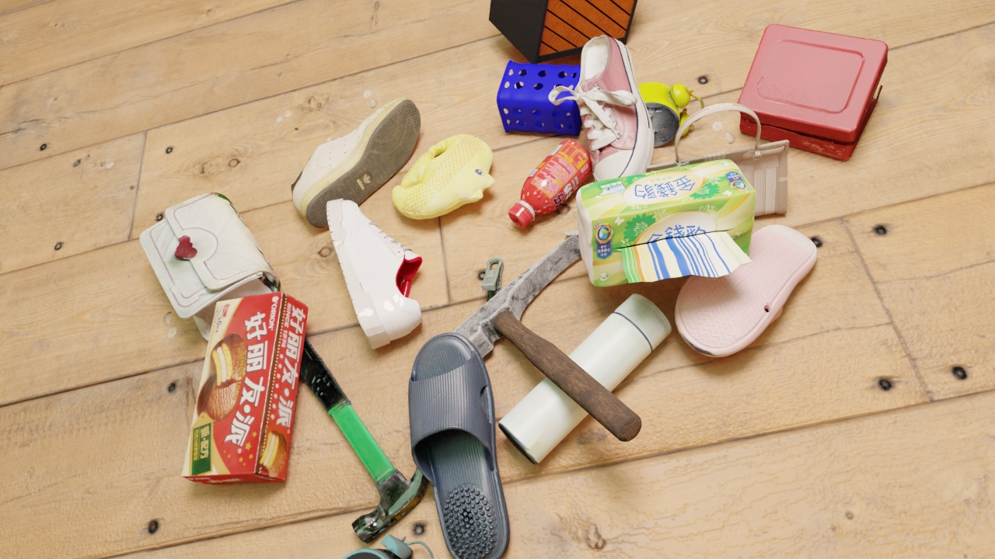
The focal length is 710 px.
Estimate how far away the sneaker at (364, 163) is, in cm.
109.2
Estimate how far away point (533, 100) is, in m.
1.014
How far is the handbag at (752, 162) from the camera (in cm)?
86.6
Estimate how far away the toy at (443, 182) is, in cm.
104.0
